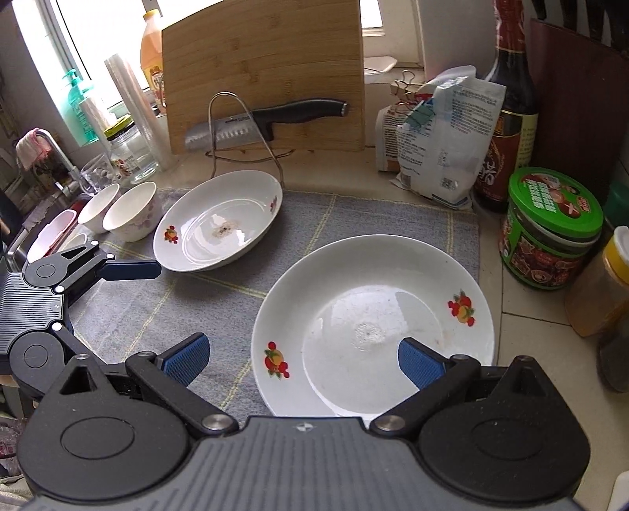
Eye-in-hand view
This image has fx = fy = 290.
The real-world distance between the grey mat at pixel (354, 219) and the spot at pixel (259, 103) is approximately 207 mm.
The real-world distance between the spot at pixel (491, 253) and the spot at pixel (362, 164) is approximately 225 mm.
The real-world distance between the spot at pixel (171, 465) and the spot at pixel (407, 418) is approximately 50 mm.
The real-world distance between the spot at pixel (466, 315) and the spot at pixel (310, 116) is approximately 271 mm.
The photo places the grey mat at pixel (354, 219) at a depth of 329 mm.
The photo places the spot at pixel (491, 253) at a depth of 257 mm.
